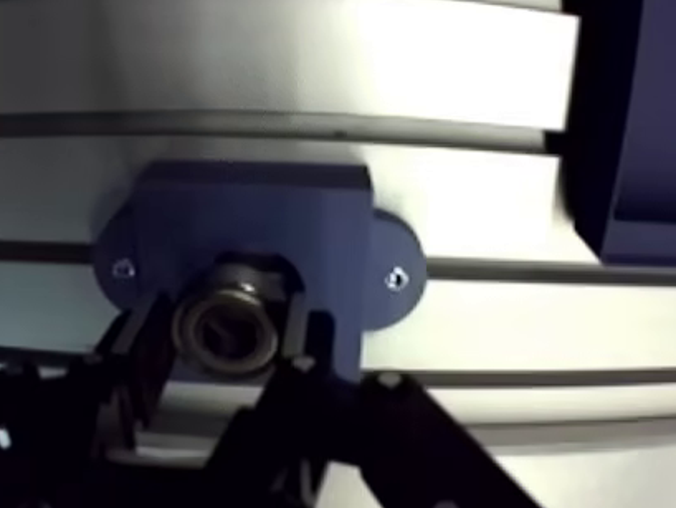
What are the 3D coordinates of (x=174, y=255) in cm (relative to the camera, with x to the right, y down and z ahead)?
(-5.2, 0.1, 19.8)

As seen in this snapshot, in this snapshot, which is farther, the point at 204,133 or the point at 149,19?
the point at 204,133

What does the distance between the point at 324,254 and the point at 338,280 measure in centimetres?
1.0

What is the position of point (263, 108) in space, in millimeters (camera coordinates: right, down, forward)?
(-24, -47, 203)

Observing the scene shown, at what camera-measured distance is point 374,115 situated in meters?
0.205

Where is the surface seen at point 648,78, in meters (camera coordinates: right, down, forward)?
(0.106, -0.060, 0.193)

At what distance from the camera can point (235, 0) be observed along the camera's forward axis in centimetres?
18.8

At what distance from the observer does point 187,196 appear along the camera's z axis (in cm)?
19.0

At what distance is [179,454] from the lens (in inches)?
9.72

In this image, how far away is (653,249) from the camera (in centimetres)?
19.5

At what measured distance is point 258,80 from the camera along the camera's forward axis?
0.652ft

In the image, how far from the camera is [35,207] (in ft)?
0.706

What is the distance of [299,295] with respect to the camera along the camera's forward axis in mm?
188

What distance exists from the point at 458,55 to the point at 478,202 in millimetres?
52

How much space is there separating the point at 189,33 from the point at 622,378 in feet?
0.737

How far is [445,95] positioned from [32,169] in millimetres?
148

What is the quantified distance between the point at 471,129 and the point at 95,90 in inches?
5.12

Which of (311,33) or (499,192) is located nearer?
(311,33)

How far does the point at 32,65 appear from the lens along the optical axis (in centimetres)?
19.3

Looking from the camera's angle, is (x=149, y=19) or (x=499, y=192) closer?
(x=149, y=19)
